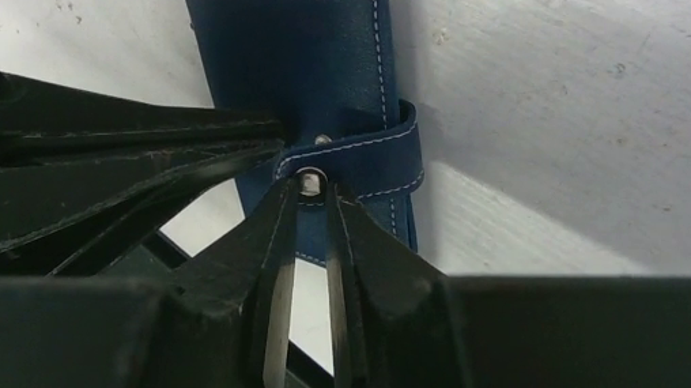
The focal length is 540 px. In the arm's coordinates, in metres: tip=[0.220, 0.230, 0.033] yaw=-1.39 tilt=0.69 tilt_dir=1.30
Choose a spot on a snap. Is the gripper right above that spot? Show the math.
Snap: pixel (309, 184)
Where the gripper would land: (315, 188)
Offset right in the picture ~ -0.002 m
Offset up in the picture ~ 0.000 m
Picture right, in the arm's axes = (cos(yaw), sin(yaw)) = (cos(-1.39), sin(-1.39)) = (0.180, -0.984)
Picture up, in the arm's axes = (-sin(yaw), cos(yaw)) = (0.984, 0.180)
Move = offset right * picture right + offset up * picture up = -0.002 * (0.180, -0.984) + 0.000 * (0.984, 0.180) = (0.000, 0.002) m
Goal = tip + move = (0.220, 0.230) + (0.000, 0.002) = (0.220, 0.232) m
Length of the move = sqrt(0.000**2 + 0.002**2) = 0.002 m
Lined up (within 0.02 m)? 0.002 < 0.02, so yes
